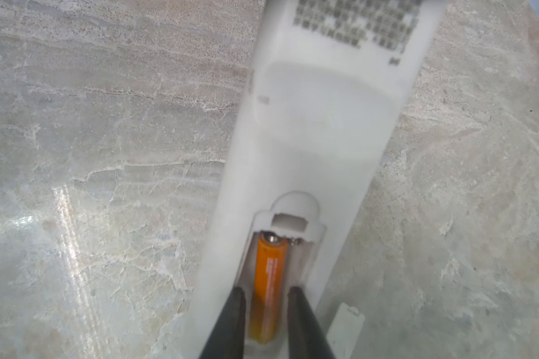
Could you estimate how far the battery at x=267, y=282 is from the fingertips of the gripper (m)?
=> 0.009 m in a straight line.
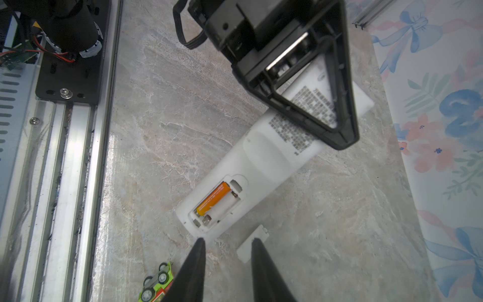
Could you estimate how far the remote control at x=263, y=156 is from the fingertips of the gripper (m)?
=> 0.067 m in a straight line.
